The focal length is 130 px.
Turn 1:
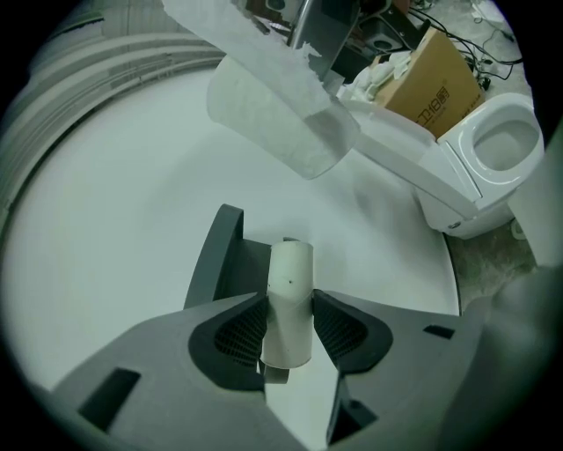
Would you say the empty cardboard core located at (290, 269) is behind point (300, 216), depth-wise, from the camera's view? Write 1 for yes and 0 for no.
0
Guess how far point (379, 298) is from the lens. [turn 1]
Looks like 8.2 inches.
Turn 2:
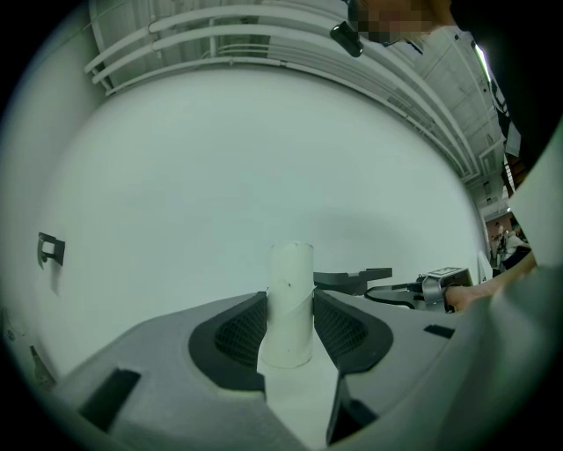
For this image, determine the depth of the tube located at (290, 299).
The camera is 4.0 inches from the tube located at (290, 299).
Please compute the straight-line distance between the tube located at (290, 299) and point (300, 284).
I get 0.6 inches.
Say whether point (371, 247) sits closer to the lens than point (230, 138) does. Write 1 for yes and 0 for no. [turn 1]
1
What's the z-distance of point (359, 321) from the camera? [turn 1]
Its depth is about 1.9 inches.
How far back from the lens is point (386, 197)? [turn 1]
Its depth is about 12.3 inches.
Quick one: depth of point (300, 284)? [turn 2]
Roughly 4.2 inches from the viewpoint.
